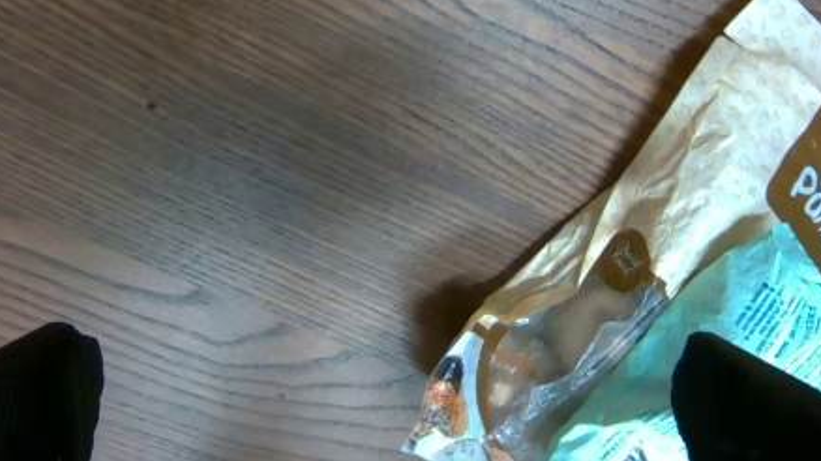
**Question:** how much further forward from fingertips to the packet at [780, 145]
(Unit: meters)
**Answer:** The approach depth from the fingertips to the packet at [780, 145] is about 0.126 m.

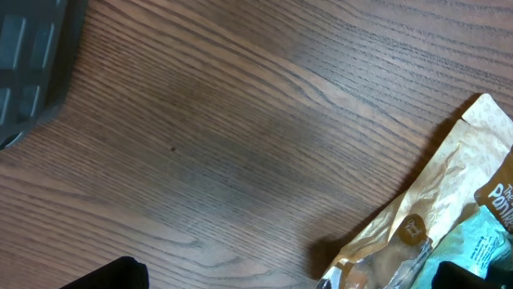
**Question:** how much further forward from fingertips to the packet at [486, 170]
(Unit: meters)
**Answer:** The approach depth from the fingertips to the packet at [486, 170] is about 0.125 m.

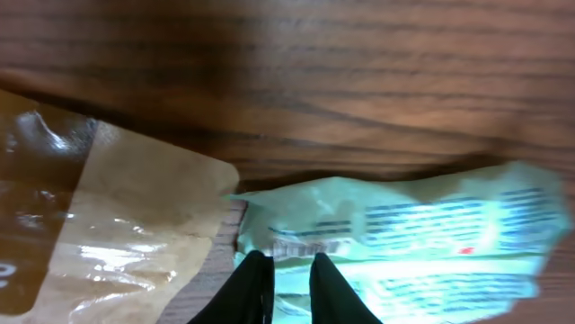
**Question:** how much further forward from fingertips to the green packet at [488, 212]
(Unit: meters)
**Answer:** The approach depth from the fingertips to the green packet at [488, 212] is about 0.014 m.

